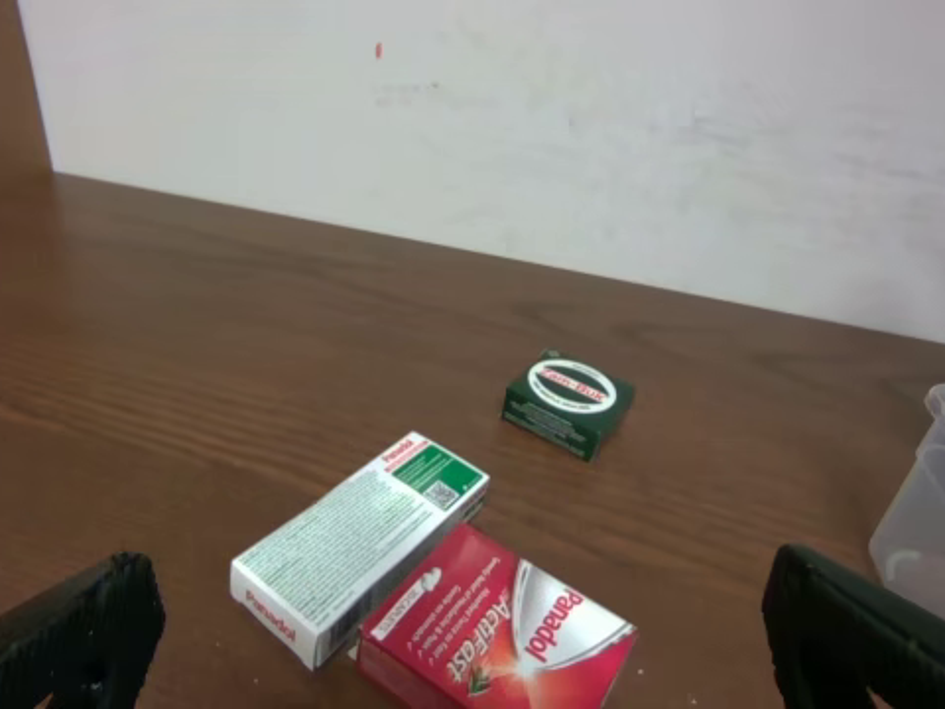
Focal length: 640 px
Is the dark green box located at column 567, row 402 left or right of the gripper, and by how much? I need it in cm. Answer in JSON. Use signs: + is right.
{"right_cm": 7.2}
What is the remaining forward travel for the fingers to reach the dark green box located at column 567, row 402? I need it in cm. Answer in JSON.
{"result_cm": 26.2}
